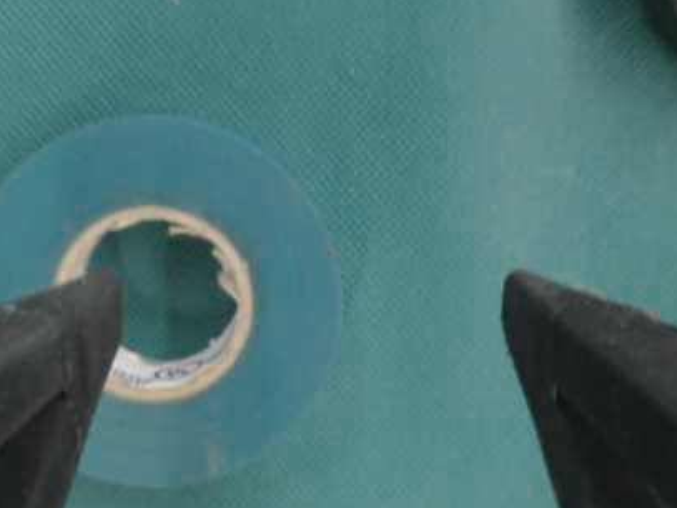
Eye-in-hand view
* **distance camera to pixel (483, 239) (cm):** 21.7
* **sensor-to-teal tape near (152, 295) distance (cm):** 21.4
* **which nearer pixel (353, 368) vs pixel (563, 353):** pixel (563, 353)
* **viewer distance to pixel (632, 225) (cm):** 21.8
